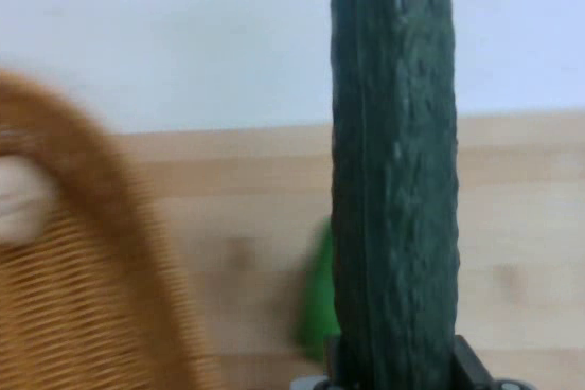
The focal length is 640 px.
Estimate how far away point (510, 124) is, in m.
0.38
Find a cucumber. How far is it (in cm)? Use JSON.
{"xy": [395, 223], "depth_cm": 14.0}
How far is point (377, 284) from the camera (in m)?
0.14
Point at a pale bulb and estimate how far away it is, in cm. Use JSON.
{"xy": [3, 200], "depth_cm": 34.1}
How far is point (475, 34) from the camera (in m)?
0.39
